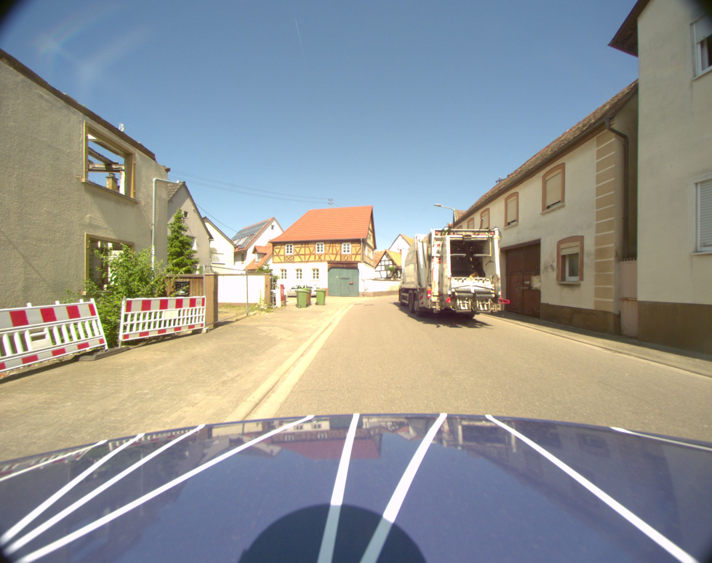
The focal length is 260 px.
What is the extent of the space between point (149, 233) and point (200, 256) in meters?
13.9

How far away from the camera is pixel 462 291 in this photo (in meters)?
7.50

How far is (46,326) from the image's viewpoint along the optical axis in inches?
177

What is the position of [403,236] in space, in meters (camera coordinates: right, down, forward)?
(7.49, -7.19, 41.12)

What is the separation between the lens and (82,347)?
5440 mm

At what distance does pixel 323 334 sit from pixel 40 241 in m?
6.74

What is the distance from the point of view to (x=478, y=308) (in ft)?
24.5

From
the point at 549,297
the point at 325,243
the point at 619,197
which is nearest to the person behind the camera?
the point at 619,197

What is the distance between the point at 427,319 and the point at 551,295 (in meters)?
4.66

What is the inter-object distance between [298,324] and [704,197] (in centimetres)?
1124

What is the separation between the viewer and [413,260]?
12245 millimetres

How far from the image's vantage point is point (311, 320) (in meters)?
11.3

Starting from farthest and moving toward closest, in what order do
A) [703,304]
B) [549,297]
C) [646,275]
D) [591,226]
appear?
[549,297], [591,226], [646,275], [703,304]

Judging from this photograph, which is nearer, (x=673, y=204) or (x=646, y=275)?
(x=673, y=204)

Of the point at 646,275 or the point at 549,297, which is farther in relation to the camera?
the point at 549,297

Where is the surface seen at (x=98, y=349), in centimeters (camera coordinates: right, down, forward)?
(-527, 139, 529)

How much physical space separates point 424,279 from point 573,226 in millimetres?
5136

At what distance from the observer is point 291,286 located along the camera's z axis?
30349 millimetres

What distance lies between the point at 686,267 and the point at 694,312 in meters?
0.98

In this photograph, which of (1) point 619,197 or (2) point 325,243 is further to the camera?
(2) point 325,243

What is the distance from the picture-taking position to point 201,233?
2056 centimetres

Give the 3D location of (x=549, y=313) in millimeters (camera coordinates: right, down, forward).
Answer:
(7365, 1233, 9752)

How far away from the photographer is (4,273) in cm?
456
